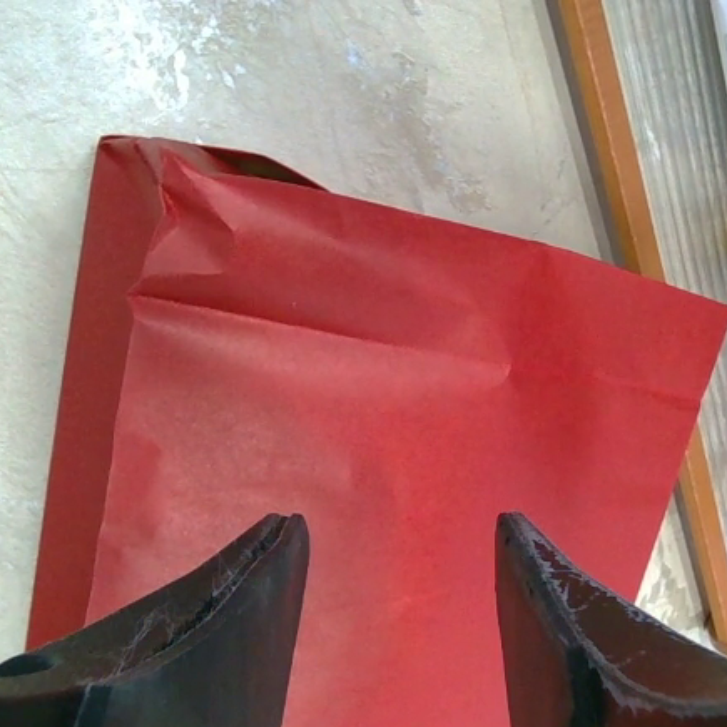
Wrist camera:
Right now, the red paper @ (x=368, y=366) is 7.4 cm from the gripper tips.
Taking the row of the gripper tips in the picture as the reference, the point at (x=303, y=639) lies below it.
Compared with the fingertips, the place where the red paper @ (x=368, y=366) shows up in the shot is higher.
